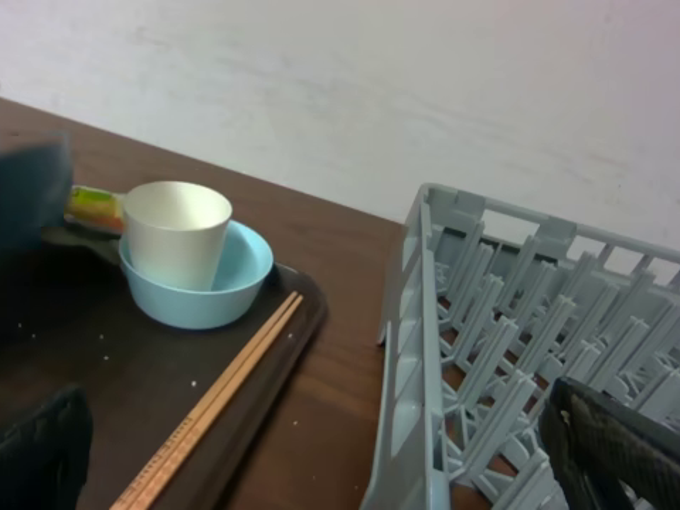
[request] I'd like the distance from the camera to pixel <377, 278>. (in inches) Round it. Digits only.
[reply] 19
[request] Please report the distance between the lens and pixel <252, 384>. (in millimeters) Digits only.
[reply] 313
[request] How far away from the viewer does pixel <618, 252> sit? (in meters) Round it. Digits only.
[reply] 0.49
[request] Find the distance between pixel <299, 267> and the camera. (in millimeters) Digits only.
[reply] 468
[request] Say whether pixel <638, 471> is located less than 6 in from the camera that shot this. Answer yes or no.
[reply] Yes.
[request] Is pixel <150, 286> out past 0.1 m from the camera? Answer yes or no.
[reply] Yes.
